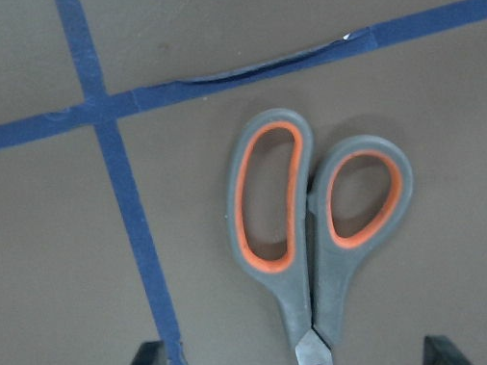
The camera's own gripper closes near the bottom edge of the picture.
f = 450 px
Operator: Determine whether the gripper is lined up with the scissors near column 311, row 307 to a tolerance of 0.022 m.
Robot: yes
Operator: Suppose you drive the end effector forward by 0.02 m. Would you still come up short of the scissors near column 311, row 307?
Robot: yes
